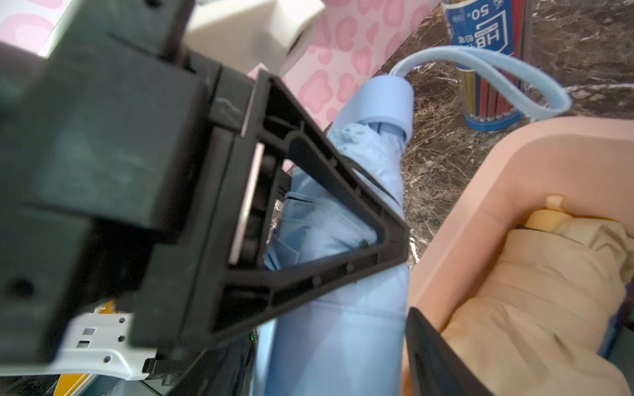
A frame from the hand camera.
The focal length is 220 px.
The horizontal and vertical correction to target the pencil tub at pixel (487, 103) is 0.201 m to the right and 0.065 m up.
The lateral move that lines the hand up with the beige folded umbrella at pixel (532, 291) is 0.132 m to the right.
The beige folded umbrella at pixel (532, 291) has a depth from the camera of 0.139 m.
To be level with the pencil tub at pixel (487, 103), the gripper must still advance 0.225 m.
